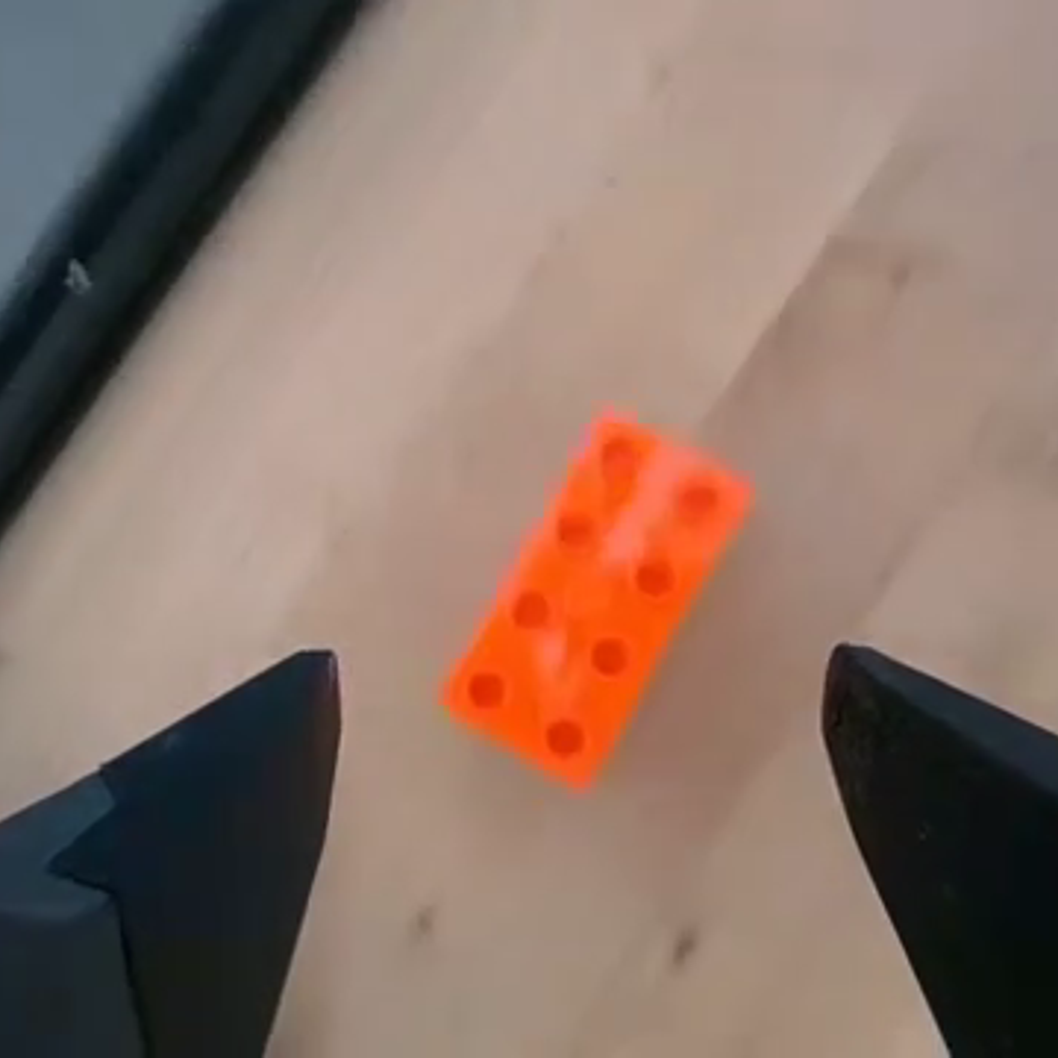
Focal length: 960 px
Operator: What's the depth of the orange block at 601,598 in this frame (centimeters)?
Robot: 16.7
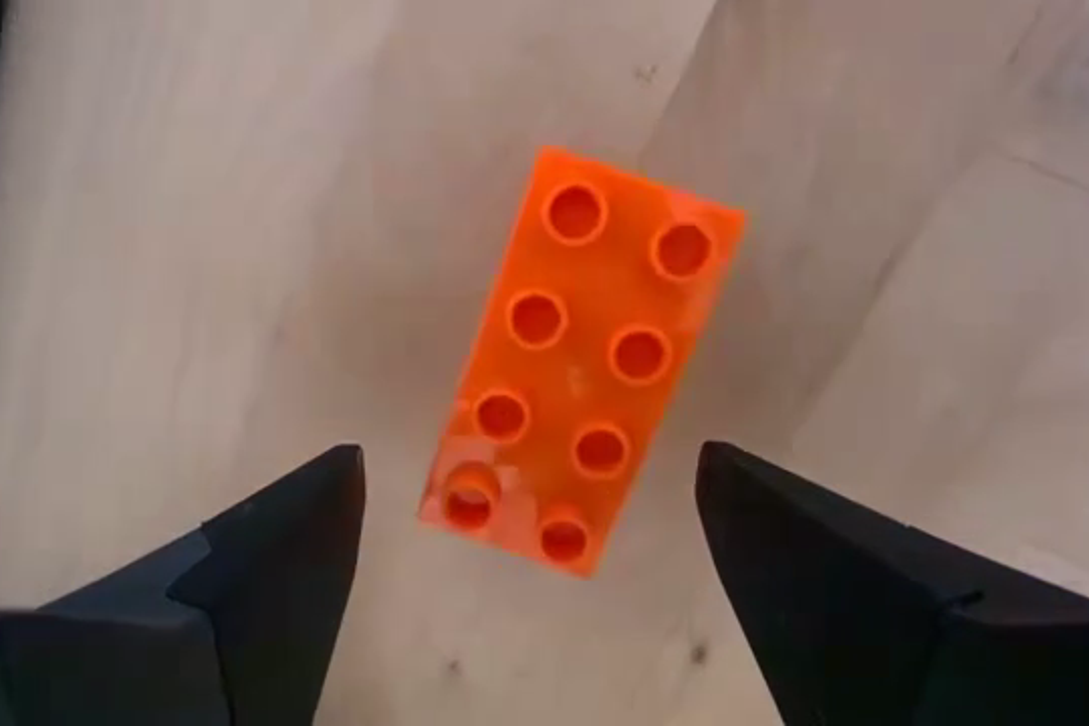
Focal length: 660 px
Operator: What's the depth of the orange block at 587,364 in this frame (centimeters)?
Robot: 9.5
